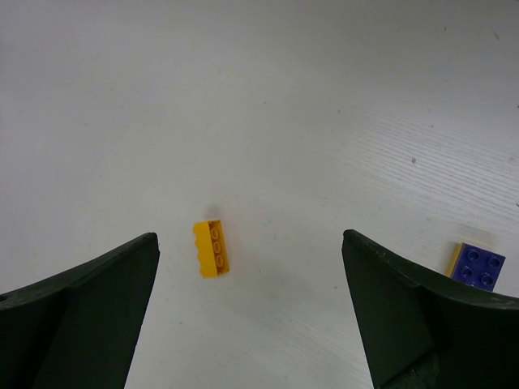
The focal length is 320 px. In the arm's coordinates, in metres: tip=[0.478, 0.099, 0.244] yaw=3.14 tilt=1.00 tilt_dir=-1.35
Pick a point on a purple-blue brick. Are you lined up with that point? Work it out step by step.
Purple-blue brick: pixel (478, 266)
Going straight down, the gripper lands at: (320, 230)
Gap right in the image ≈ 0.140 m
Gap up in the image ≈ -0.032 m
Image right, in the arm's axes = (cos(yaw), sin(yaw)) = (cos(3.14), sin(3.14)) = (-1.000, 0.002)
Image up, in the arm's axes = (-sin(yaw), cos(yaw)) = (-0.002, -1.000)
Move = gap right * image right + gap up * image up = 0.140 * (-1.000, 0.002) + (-0.032) * (-0.002, -1.000) = (-0.140, 0.032) m
New position = tip + move = (0.478, 0.099) + (-0.140, 0.032) = (0.338, 0.131) m
Length of the move = sqrt((-0.140)^2 + 0.032^2) = 0.144 m
Lined up (within 0.02 m)? 0.144 >= 0.02, so no
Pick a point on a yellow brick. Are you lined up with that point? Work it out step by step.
Yellow brick: pixel (212, 249)
Going straight down, the gripper lands at: (320, 230)
Gap right in the image ≈ -0.117 m
Gap up in the image ≈ -0.020 m
Image right, in the arm's axes = (cos(yaw), sin(yaw)) = (cos(3.14), sin(3.14)) = (-1.000, 0.002)
Image up, in the arm's axes = (-sin(yaw), cos(yaw)) = (-0.002, -1.000)
Move = gap right * image right + gap up * image up = -0.117 * (-1.000, 0.002) + (-0.020) * (-0.002, -1.000) = (0.117, 0.020) m
New position = tip + move = (0.478, 0.099) + (0.117, 0.020) = (0.595, 0.119) m
Length of the move = sqrt(0.117^2 + 0.020^2) = 0.119 m
Lined up (within 0.02 m)? 0.119 >= 0.02, so no
